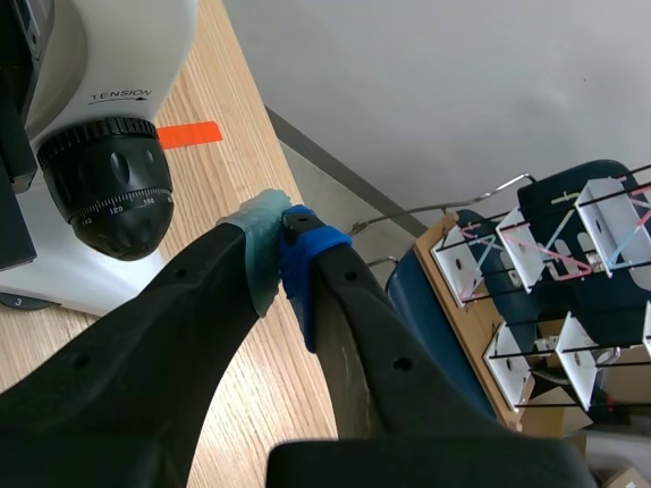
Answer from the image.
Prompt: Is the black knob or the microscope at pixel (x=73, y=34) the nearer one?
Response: The microscope.

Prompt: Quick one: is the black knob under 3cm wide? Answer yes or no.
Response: No.

